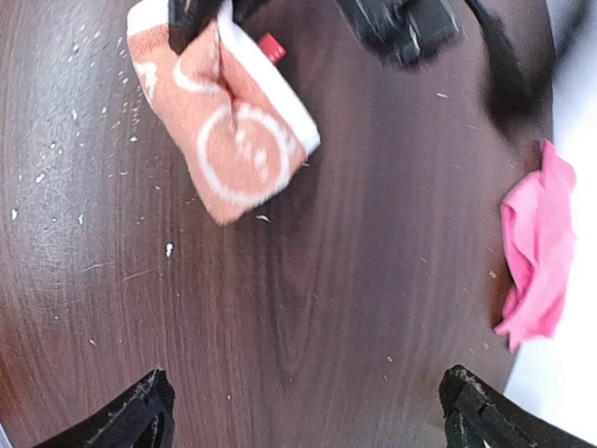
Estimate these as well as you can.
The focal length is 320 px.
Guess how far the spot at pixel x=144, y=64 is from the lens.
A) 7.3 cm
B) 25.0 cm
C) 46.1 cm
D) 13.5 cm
D)

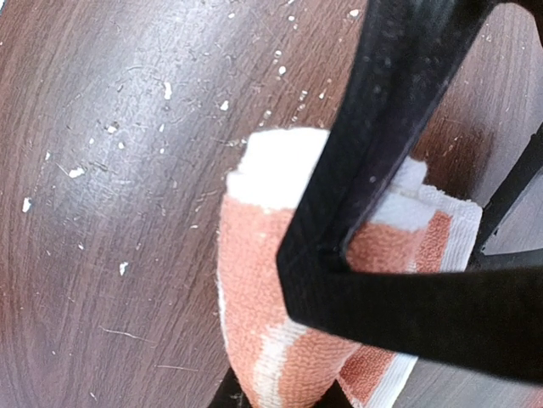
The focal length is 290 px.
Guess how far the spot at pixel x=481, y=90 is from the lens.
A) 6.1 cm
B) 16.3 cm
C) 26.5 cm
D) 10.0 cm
D)

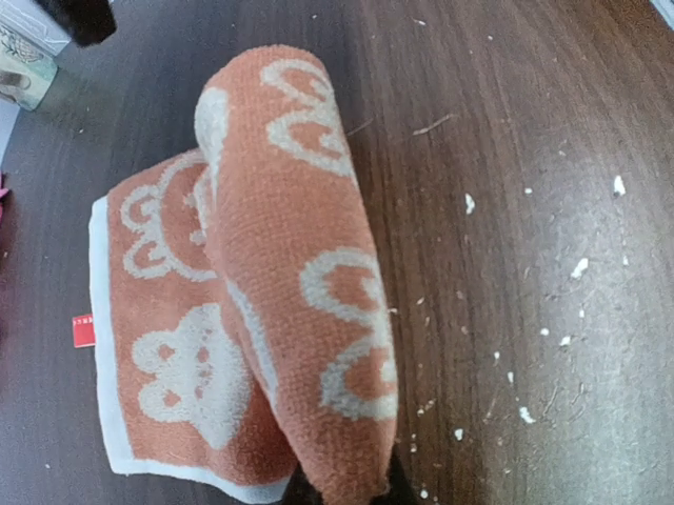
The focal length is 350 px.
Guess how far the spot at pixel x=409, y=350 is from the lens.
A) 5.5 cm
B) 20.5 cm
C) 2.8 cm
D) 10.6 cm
D)

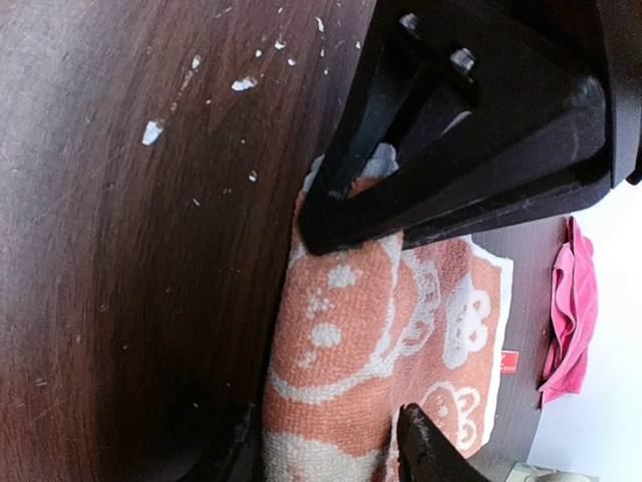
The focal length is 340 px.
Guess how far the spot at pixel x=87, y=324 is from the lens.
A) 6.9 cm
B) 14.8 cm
A)

